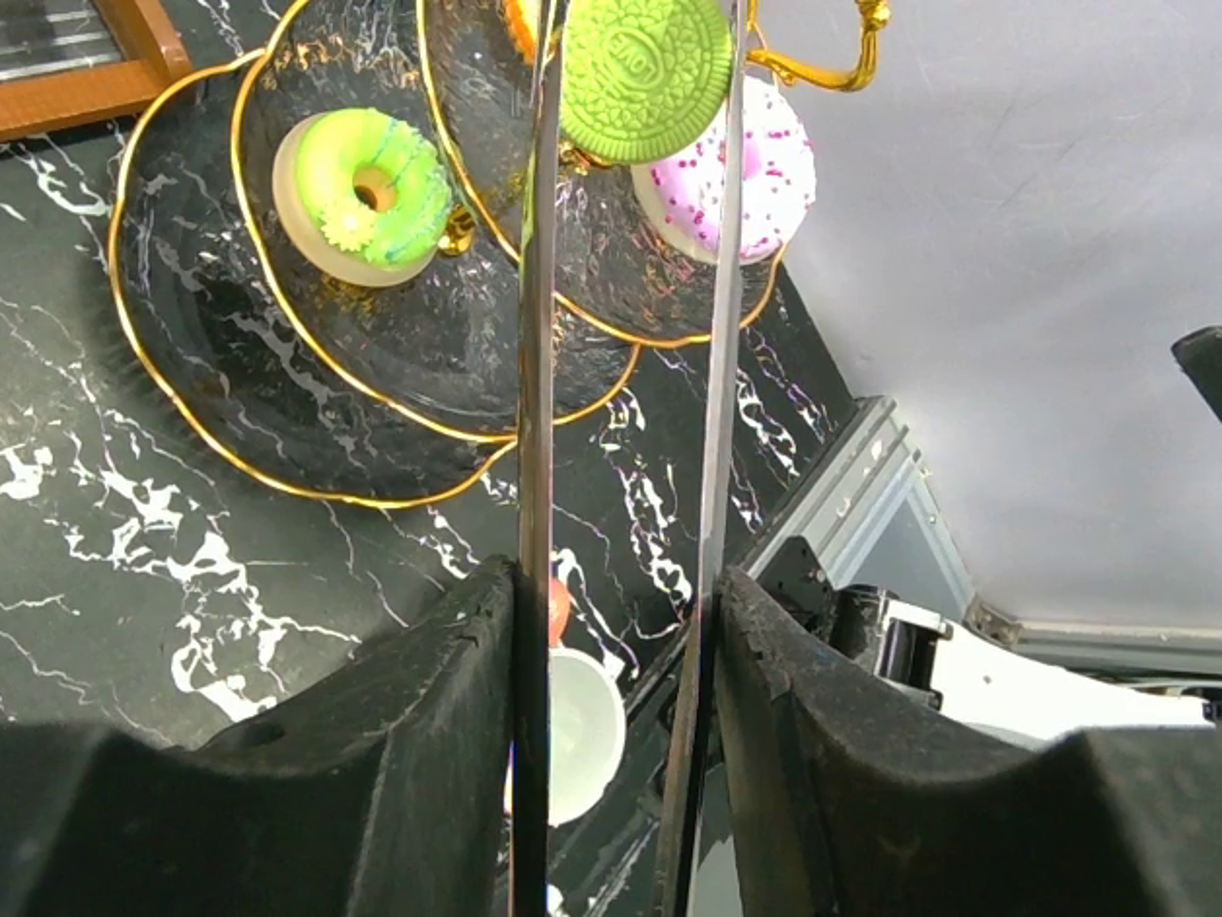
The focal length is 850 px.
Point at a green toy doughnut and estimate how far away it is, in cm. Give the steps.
Location: (364, 193)
Edge pixels: (326, 271), (392, 117)
Span in pixels = sqrt((392 - 326)^2 + (271 - 117)^2) = 168 px
Actual span ≈ 6.5 cm
Depth = focal length * actual span / span in pixels = 850 * 6.5 / 168 = 32.9 cm
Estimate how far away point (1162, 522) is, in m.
0.69
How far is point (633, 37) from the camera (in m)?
0.14
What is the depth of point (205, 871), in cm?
4.4
